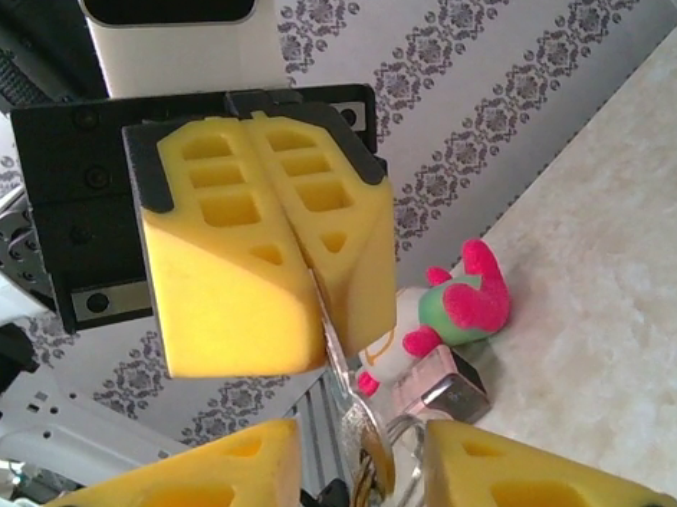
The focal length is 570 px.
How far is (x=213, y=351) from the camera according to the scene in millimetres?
105

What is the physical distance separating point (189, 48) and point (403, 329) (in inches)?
19.06

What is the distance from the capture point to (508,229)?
27.41 inches

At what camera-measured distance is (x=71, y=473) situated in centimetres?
44.9

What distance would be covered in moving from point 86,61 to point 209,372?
145mm

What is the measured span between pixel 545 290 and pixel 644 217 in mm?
117

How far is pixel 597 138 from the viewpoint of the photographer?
66.6cm

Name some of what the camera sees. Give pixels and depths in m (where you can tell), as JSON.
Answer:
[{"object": "ring", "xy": [378, 458]}, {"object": "key", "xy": [328, 322], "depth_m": 0.095}, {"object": "pink-and-green plush toy", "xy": [467, 300], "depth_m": 0.549}]

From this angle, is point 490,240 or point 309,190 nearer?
point 309,190

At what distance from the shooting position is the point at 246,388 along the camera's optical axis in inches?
32.64

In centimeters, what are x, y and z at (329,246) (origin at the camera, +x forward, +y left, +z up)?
(10.5, 0.2, 0.1)

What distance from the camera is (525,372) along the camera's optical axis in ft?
1.706

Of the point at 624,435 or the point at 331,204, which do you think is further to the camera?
the point at 624,435

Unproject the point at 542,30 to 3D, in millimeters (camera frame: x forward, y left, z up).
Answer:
(724, -270, 294)

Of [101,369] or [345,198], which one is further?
[101,369]

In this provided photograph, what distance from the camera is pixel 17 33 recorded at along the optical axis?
0.638ft

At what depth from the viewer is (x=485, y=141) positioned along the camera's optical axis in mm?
761

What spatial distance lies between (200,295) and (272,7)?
88 millimetres
